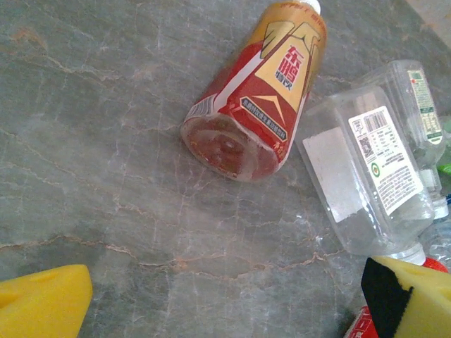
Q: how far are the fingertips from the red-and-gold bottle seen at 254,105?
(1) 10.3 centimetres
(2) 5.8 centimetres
(1) 10.3 centimetres
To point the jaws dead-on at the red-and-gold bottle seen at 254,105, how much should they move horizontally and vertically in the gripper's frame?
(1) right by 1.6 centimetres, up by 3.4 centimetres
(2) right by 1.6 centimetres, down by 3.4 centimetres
(1) right by 1.6 centimetres, up by 3.4 centimetres
